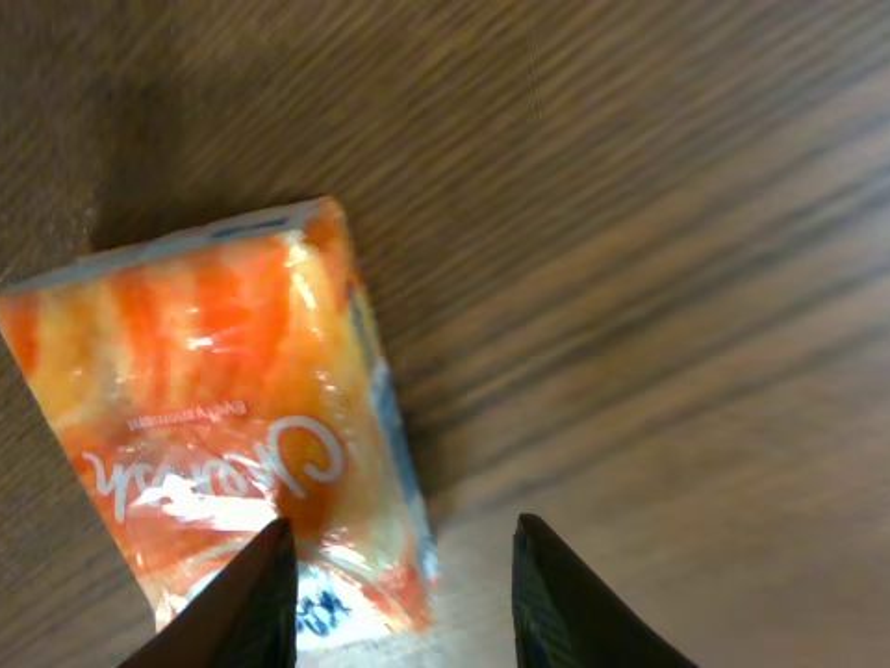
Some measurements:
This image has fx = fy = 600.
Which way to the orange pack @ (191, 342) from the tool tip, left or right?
Left.
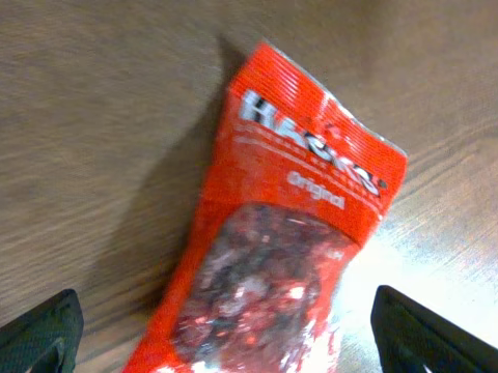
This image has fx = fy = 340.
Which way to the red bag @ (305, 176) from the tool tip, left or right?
Right.
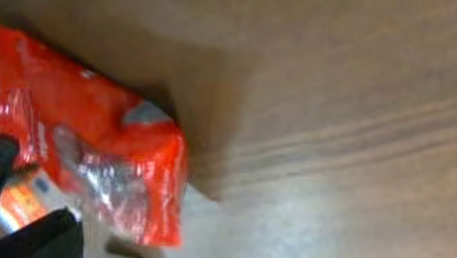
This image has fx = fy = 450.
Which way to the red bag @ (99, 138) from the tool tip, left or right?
Left.
